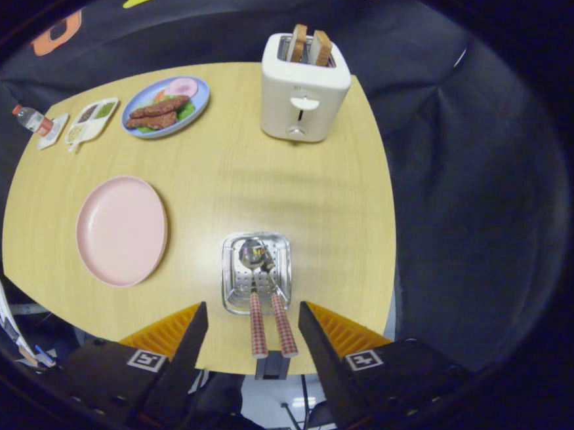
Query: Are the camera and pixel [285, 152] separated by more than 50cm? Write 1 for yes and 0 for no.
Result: 0
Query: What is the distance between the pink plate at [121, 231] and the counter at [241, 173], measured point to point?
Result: 24.7cm
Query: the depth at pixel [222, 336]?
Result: 27.7cm
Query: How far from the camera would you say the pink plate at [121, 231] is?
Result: 28.6cm
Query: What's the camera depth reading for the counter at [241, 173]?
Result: 34.7cm
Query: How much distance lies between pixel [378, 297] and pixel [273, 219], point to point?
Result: 25.0cm
